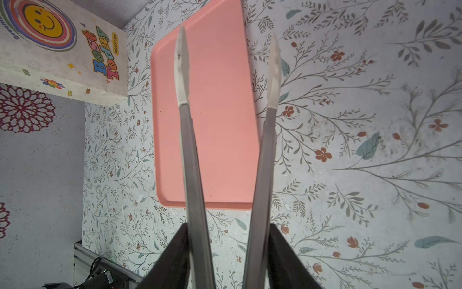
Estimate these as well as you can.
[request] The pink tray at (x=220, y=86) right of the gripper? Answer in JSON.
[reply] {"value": false}
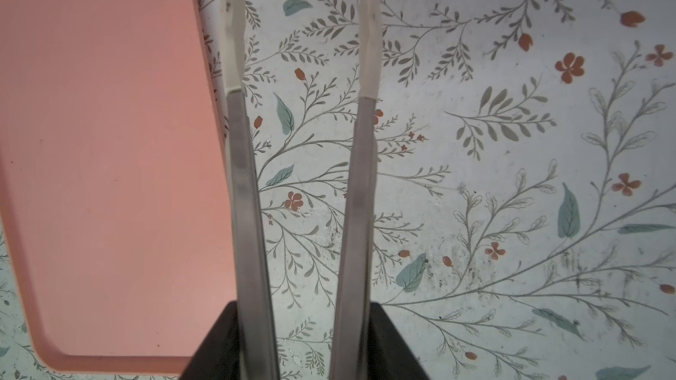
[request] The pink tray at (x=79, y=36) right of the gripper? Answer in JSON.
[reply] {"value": false}
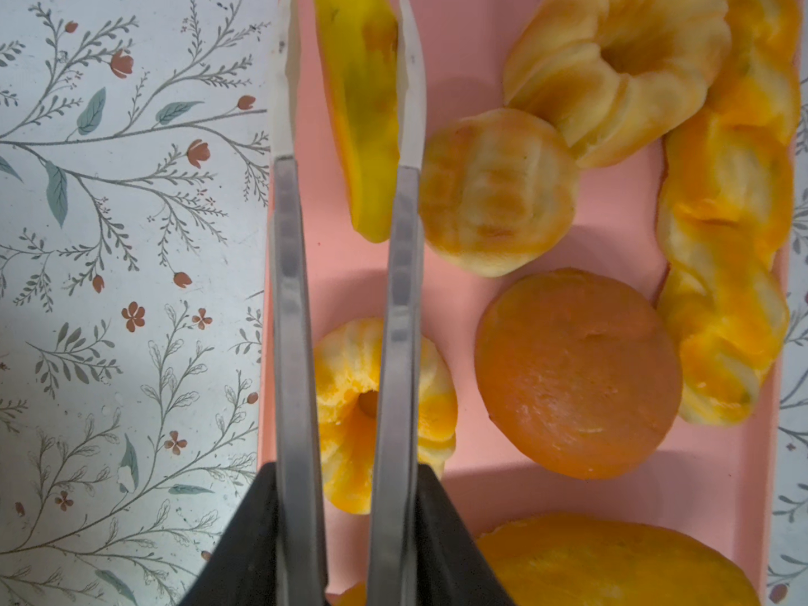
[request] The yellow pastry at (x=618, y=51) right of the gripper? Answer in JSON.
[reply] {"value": true}
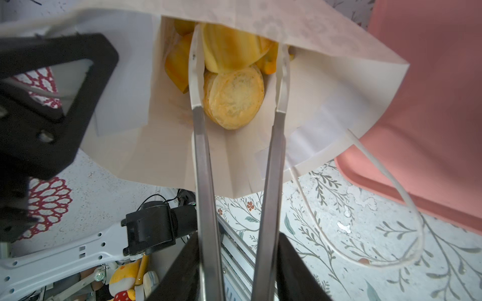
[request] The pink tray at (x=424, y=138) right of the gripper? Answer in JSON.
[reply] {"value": true}
